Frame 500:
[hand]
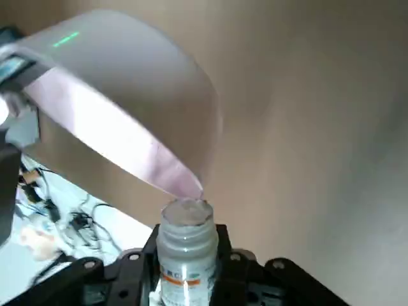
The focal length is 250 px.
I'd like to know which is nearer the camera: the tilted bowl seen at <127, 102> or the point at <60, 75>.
the tilted bowl seen at <127, 102>

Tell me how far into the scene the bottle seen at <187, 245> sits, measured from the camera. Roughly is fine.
about 0.11 metres

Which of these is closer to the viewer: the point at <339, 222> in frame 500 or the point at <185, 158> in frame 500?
the point at <185, 158> in frame 500

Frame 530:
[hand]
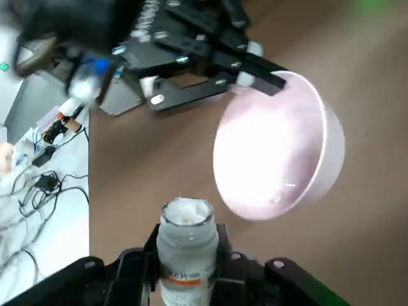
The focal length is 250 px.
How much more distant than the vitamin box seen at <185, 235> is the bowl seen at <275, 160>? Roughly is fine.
about 0.15 metres

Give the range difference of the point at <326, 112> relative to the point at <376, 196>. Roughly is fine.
about -0.16 metres

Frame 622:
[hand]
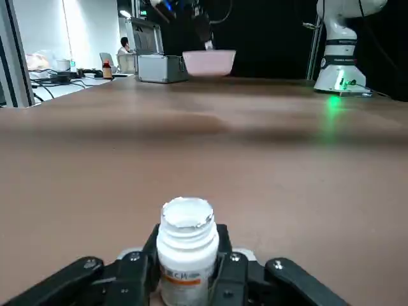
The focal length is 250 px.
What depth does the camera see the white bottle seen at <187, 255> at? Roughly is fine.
about 0.12 metres

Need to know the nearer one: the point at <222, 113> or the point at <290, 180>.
the point at <290, 180>

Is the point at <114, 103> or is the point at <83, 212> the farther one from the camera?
the point at <114, 103>

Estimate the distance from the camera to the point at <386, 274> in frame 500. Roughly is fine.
about 0.36 metres

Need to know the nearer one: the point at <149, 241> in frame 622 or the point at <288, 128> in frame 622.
the point at <149, 241> in frame 622

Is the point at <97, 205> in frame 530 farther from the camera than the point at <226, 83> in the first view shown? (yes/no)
yes

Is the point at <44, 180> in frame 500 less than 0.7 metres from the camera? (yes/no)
no

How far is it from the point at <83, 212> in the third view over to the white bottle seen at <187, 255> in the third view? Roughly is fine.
about 0.14 metres

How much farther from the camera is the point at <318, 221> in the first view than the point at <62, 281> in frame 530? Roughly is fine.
0.28 metres

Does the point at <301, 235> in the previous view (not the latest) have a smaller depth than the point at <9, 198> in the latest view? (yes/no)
no

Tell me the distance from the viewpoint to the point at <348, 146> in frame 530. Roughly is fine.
about 0.41 metres

